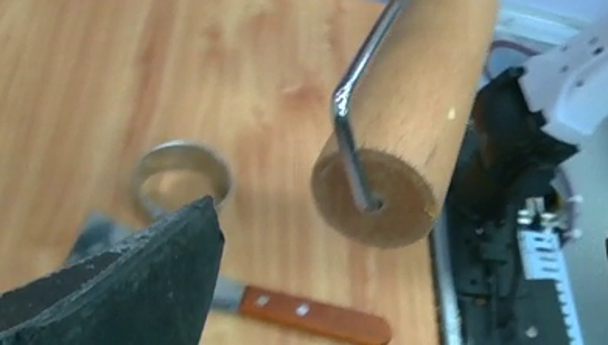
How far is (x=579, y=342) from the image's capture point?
0.564 m

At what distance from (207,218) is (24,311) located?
5.7 centimetres

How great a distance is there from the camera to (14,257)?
0.505m

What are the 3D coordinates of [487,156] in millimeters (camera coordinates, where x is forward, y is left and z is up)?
(539, -151, 13)

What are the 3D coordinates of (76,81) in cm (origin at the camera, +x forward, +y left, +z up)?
(59.8, 18.6, 7.7)

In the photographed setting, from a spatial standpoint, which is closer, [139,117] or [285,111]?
[139,117]

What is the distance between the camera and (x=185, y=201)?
0.558 m

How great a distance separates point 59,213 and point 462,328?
32.3cm

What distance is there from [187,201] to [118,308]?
1.499 ft

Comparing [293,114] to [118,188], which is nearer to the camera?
[118,188]

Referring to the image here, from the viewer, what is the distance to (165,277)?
12.3 centimetres

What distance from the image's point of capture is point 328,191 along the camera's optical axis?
15.1 cm

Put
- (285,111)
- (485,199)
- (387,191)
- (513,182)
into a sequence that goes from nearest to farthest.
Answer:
(387,191) → (513,182) → (485,199) → (285,111)

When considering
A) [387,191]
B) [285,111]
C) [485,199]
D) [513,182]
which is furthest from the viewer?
[285,111]

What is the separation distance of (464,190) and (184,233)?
49.2 cm

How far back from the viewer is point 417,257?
0.580 meters

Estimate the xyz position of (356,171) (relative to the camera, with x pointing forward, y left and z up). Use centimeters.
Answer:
(14.0, -1.1, 0.0)

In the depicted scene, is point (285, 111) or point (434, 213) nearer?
point (434, 213)

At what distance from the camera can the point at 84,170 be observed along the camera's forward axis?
55.5 centimetres

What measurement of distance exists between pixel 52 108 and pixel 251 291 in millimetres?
223

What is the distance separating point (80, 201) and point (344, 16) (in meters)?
0.340

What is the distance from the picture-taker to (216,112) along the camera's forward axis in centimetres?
61.5

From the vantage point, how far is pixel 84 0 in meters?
0.651
